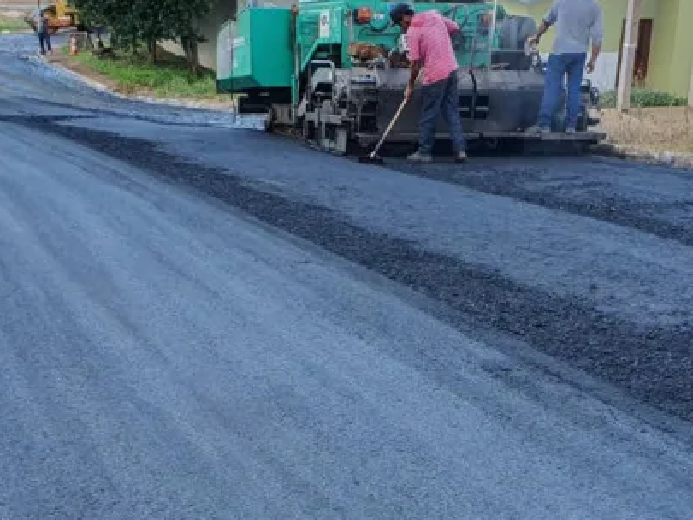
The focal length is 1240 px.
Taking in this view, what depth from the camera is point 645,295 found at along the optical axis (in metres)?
7.25

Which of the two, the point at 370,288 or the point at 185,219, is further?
the point at 185,219

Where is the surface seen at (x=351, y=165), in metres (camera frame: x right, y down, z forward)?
(0.06, -1.01, 13.33)

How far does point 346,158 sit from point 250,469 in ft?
30.1

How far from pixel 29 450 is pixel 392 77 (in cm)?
927

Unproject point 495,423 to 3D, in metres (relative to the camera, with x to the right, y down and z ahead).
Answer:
(0.66, 0.72, 5.45)

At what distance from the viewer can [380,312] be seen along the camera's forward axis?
23.6 feet

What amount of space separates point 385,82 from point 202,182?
118 inches

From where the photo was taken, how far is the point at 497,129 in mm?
14066

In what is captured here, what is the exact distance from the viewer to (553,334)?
662 cm

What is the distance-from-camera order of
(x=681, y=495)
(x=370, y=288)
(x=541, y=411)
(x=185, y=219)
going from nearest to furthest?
(x=681, y=495) < (x=541, y=411) < (x=370, y=288) < (x=185, y=219)

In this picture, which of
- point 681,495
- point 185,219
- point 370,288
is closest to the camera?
point 681,495

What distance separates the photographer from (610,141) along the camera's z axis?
46.5 ft

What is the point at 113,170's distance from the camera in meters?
13.0

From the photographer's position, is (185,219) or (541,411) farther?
(185,219)

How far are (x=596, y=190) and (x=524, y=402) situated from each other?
5395 millimetres

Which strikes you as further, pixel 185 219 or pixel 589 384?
pixel 185 219

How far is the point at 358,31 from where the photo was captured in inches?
597

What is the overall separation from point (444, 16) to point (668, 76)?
13387 mm

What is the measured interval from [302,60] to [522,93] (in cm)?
390

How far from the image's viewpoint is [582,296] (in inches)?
287

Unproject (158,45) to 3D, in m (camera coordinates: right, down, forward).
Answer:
(-6.07, -6.93, 40.54)

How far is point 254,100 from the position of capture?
18.0 metres
